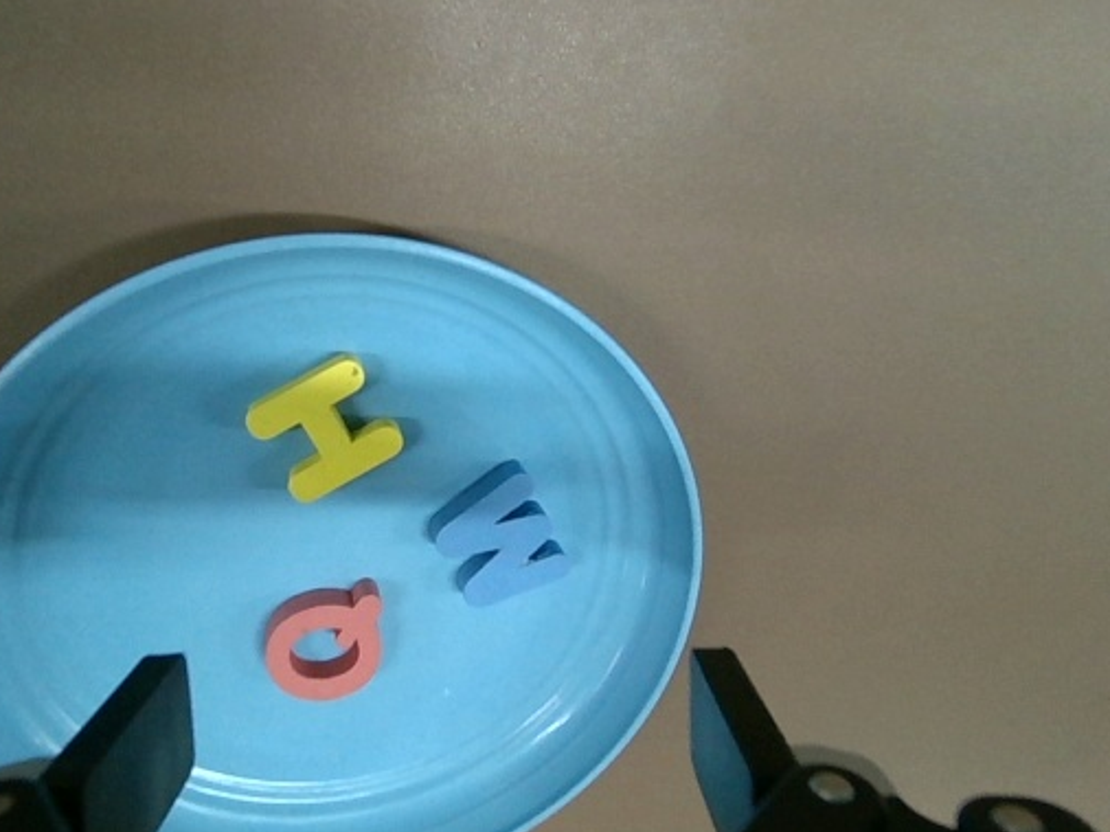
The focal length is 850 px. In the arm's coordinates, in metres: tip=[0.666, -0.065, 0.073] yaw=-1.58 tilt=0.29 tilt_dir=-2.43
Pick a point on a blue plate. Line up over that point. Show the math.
Blue plate: at (106, 523)
Going straight down, the gripper lands at: (403, 484)
Offset right in the image ≈ -0.076 m
Offset up in the image ≈ -0.003 m
Image right, in the arm's axes = (cos(yaw), sin(yaw)) = (cos(-1.58), sin(-1.58)) = (-0.009, -1.000)
Image up, in the arm's axes = (-sin(yaw), cos(yaw)) = (1.000, -0.009)
Move = offset right × image right + offset up × image up = -0.076 × (-0.009, -1.000) + (-0.003) × (1.000, -0.009) = (-0.002, 0.076) m
New position = tip + move = (0.666, -0.065) + (-0.002, 0.076) = (0.664, 0.011) m
Length of the move = √((-0.002)² + 0.076²) = 0.076 m
Lined up to begin with (within 0.02 m)? 0.076 ≥ 0.02, so no
